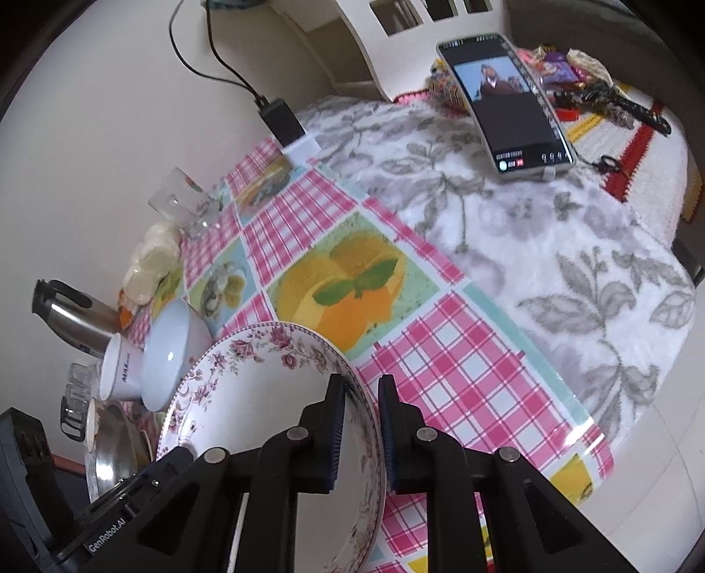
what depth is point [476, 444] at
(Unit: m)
About 0.122 m

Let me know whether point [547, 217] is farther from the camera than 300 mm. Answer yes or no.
No

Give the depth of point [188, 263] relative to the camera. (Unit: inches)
About 14.4 in

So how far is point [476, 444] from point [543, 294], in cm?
About 9.6 cm

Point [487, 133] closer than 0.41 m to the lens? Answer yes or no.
Yes

